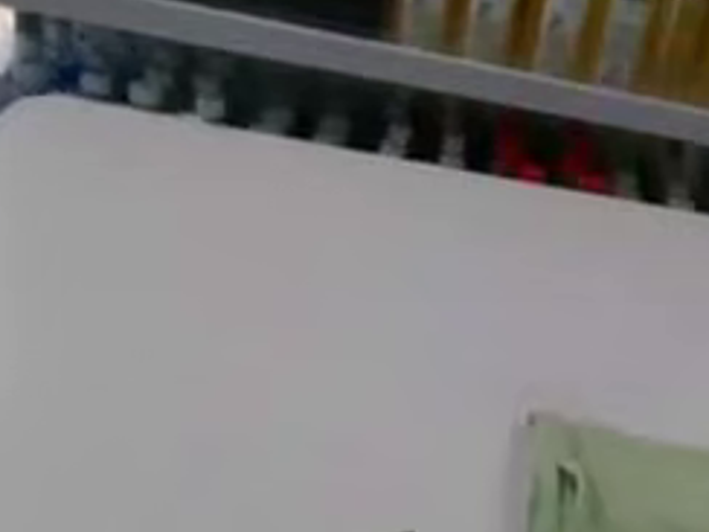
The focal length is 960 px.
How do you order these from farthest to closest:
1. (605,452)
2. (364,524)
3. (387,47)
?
(387,47) → (605,452) → (364,524)

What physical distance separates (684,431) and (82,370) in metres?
0.236

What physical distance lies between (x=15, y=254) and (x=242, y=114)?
79.3 cm

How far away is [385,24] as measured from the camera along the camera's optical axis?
1.033 metres

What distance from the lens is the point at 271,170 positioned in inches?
21.48

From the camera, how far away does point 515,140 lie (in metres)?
1.171

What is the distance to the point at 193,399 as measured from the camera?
0.367 metres

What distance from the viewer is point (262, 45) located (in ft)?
3.346

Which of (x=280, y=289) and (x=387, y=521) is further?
(x=280, y=289)

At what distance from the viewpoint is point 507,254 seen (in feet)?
1.632

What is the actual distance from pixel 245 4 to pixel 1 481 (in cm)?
77.7

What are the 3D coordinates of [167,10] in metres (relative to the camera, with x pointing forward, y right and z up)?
(1.014, -0.175, 0.249)

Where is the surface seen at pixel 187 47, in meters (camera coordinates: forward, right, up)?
(1.224, -0.189, 0.258)

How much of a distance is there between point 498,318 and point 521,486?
0.113m

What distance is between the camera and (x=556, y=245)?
51.6 cm

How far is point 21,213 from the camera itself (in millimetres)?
466

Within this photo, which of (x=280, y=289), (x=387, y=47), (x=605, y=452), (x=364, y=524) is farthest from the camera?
(x=387, y=47)

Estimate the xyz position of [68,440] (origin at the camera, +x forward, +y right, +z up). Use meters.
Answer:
(0.341, -0.092, -0.058)

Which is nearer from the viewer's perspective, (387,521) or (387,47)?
(387,521)

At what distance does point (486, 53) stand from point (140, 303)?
691 mm

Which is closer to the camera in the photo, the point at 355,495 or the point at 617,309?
the point at 355,495

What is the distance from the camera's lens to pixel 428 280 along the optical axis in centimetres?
46.6

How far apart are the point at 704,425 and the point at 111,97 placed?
933mm
